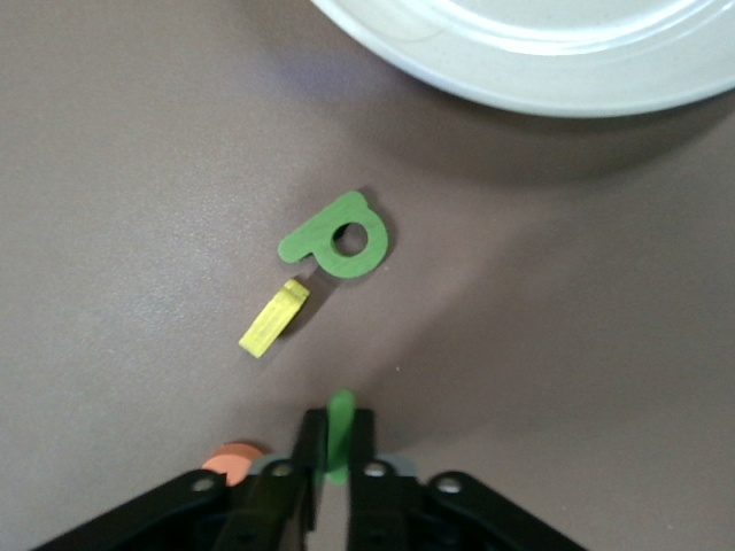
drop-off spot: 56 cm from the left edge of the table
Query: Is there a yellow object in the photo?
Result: Yes, there is a small yellow piece lying on the surface.
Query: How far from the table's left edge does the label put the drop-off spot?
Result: 56 cm
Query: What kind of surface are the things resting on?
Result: They are on a plain, smooth, greyish-brown surface.
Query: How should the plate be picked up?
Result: Grip it gently by the rim and keep it level so it doesn't slip or chip.
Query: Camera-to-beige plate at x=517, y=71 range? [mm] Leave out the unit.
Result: 120
